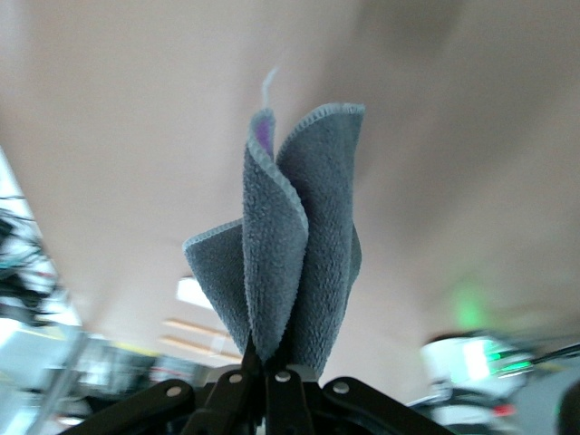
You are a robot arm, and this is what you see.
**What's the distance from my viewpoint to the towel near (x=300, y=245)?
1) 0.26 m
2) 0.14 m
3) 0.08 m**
2

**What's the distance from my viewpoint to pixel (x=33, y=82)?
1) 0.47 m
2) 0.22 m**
1

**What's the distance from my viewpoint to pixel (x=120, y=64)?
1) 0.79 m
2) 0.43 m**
2

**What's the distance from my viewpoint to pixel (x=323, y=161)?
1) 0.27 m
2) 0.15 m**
2

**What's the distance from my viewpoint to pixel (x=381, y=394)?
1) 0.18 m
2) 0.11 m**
2

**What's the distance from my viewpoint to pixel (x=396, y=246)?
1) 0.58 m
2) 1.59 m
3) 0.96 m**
1

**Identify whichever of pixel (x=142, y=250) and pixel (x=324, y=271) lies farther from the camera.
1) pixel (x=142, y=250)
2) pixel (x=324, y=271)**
1

